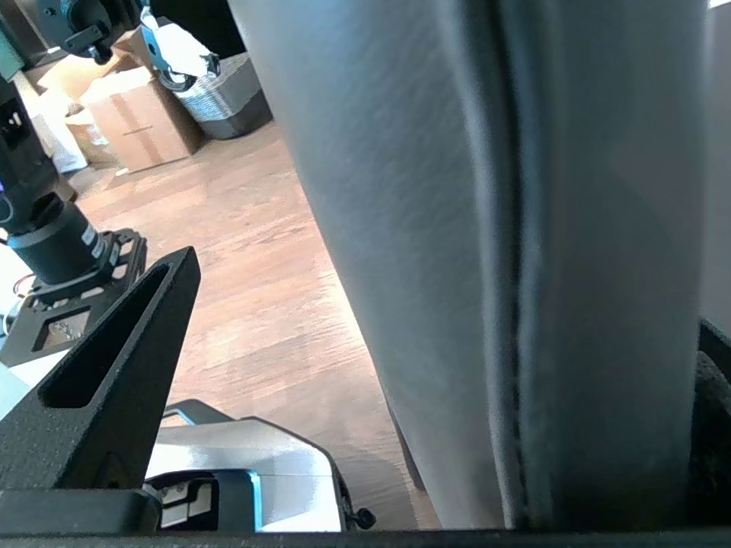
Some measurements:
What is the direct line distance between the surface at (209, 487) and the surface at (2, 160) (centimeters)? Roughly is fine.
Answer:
45
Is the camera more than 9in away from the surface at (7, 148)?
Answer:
Yes.
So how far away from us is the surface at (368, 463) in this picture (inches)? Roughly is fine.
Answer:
32
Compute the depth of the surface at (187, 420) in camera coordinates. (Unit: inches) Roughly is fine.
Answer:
28
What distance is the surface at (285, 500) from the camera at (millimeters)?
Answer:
575
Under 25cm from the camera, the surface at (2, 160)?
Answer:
No.
